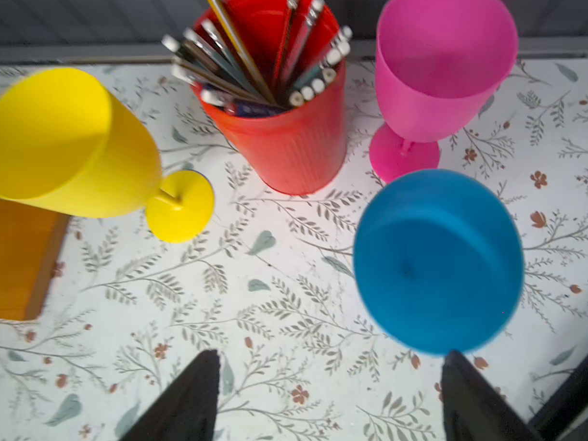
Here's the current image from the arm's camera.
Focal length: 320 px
(1) Taking the red pencil cup at (x=294, y=145) as the fixed target, in which direction, right or left, must the blue bowl at (x=457, y=253) travel within the frame?
Solution: Left.
(2) In the picture, does the path from the blue bowl at (x=457, y=253) to the red pencil cup at (x=294, y=145) go down or up?
Solution: Up.
(3) Would the fingertips overshoot the blue bowl at (x=457, y=253) if the gripper advanced 200 mm? Write 1 for yes and 0 for no.
Solution: 1
